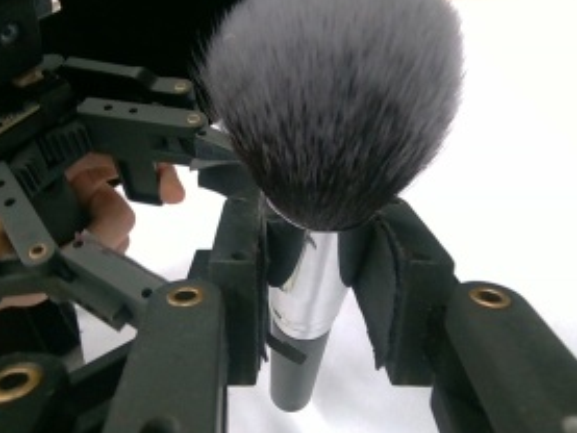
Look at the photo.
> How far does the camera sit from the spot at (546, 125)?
0.28 m.
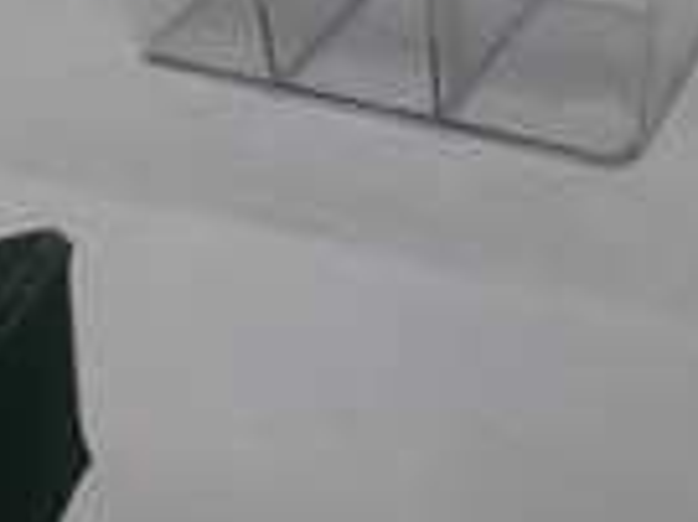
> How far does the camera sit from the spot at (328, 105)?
0.25 m.
